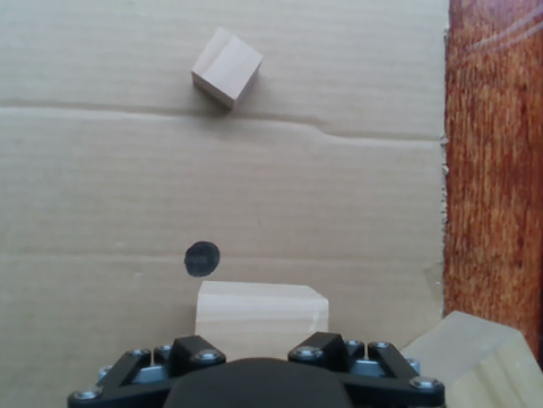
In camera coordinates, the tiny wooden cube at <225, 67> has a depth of 29 centimetres.
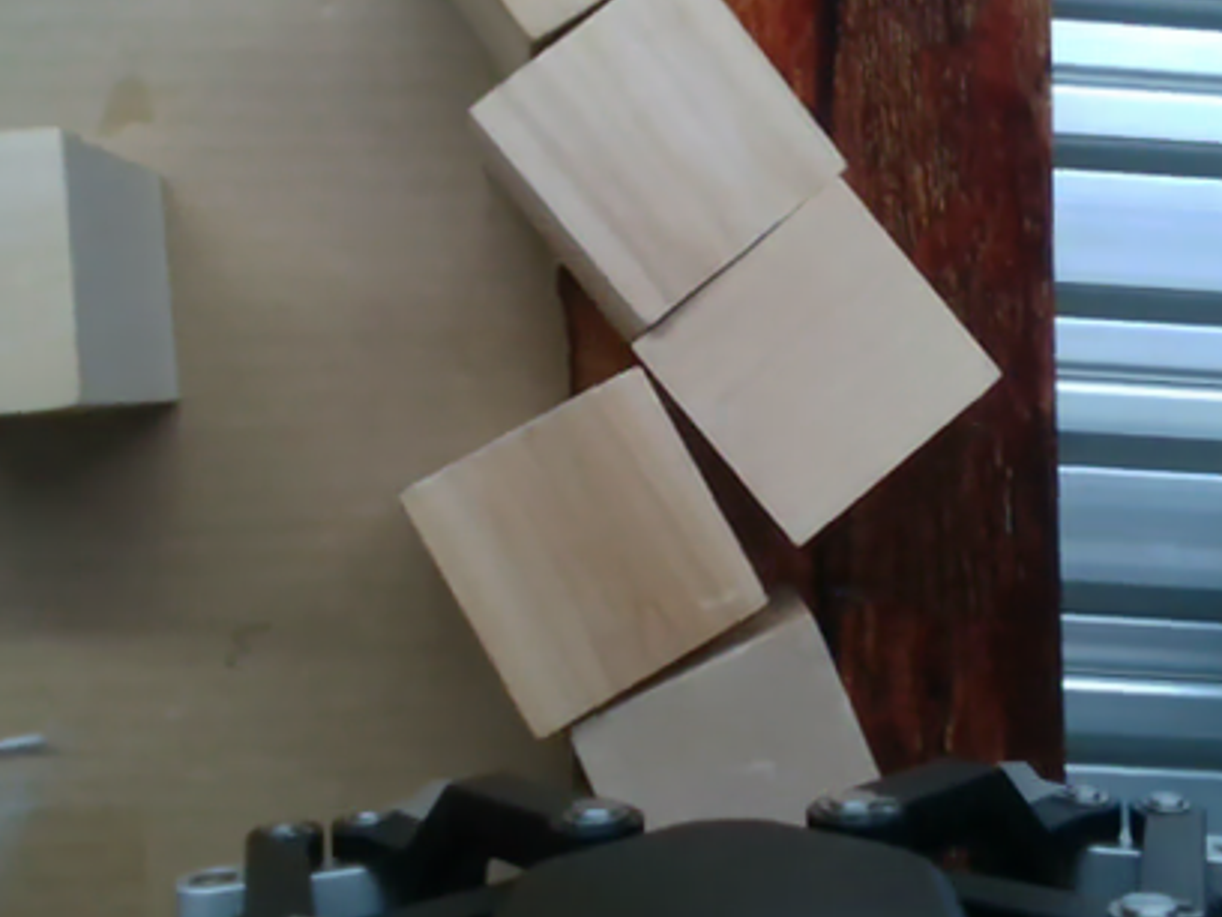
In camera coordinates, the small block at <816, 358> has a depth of 30 centimetres.
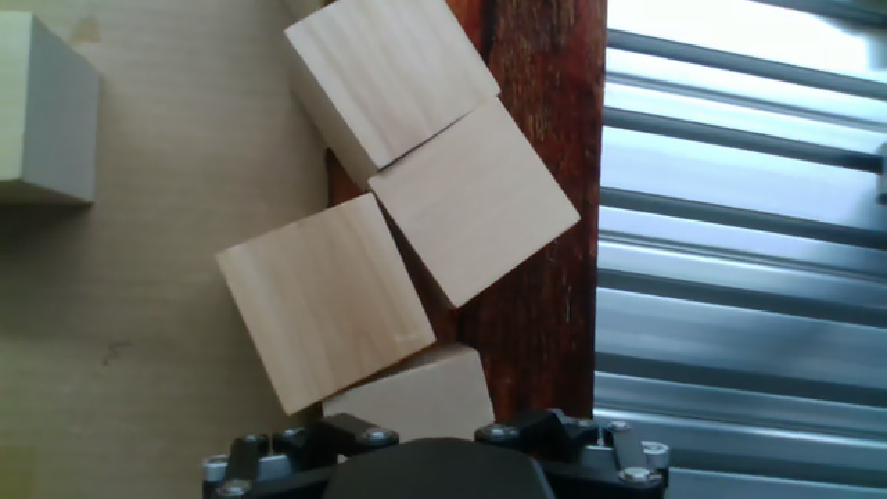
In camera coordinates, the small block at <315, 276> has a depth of 22 centimetres.
